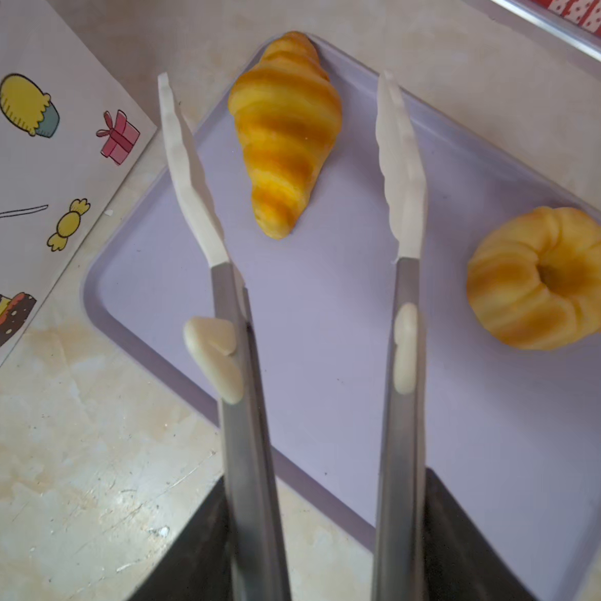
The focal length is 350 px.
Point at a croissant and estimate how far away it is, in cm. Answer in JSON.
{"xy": [284, 101], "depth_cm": 24.2}
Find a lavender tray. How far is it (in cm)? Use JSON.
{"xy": [540, 424], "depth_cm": 23.9}
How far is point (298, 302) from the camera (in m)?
0.26
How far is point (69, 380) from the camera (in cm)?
25.1
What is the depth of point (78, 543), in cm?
23.2
